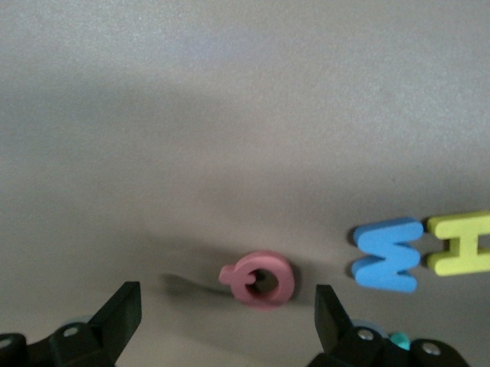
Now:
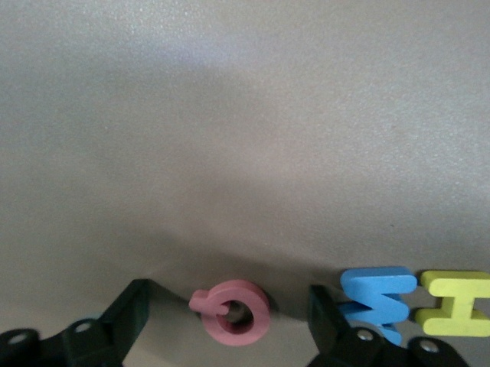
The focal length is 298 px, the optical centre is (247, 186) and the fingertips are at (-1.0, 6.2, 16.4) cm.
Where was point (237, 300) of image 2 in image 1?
[262, 269]
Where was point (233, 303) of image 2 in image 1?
[259, 272]
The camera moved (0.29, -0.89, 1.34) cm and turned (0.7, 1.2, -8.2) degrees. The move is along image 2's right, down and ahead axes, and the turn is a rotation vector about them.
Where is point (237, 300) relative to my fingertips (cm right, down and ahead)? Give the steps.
Same point in image 1: (262, 269)
Lens distortion: small
Without the rotation = (262, 269) rotated by (-0.7, -1.2, 8.2) degrees = (244, 274)
Parallax in y = 274 - 300 = -26 px
Pixels from centre = 274 - 186 = 88 px
Depth = (focal length · move down - pixels from centre · move ahead) / parallax = (298 · (-0.89) - 88 · 1.34) / (-26) = (-265.22 - 117.92) / (-26) = -383.14 / (-26) = 14.7 cm
Right of the camera = (x - centre x) · depth / focal length = (237 - 247) · 14.7 / 298 = -0.5 cm
Down from the camera = (y - centre y) · depth / focal length = (300 - 186) · 14.7 / 298 = 5.6 cm
From the fingertips = (right, down, depth) - fingertips = (-0.5, 5.6, 14.7) - (-1.0, 6.2, 16.4) = (0.5, -0.6, -1.7) cm
Between the fingers? yes
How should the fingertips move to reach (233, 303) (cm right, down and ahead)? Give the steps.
Same point in image 1: (259, 272)
Lens distortion: small
Without the rotation = (259, 272) rotated by (-0.7, -1.2, 8.2) degrees = (240, 276)
Parallax in y = 276 - 303 = -27 px
Pixels from centre = 276 - 186 = 90 px
Depth = (focal length · move down - pixels from centre · move ahead) / parallax = (298 · (-0.89) - 90 · 1.34) / (-27) = (-265.22 - 120.6) / (-27) = -385.82 / (-27) = 14.3 cm
Right of the camera = (x - centre x) · depth / focal length = (233 - 247) · 14.3 / 298 = -0.7 cm
Down from the camera = (y - centre y) · depth / focal length = (303 - 186) · 14.3 / 298 = 5.6 cm
From the fingertips = (right, down, depth) - fingertips = (-0.7, 5.6, 14.3) - (-1.0, 6.2, 16.4) = (0.3, -0.6, -2.1) cm
Between the fingers? yes
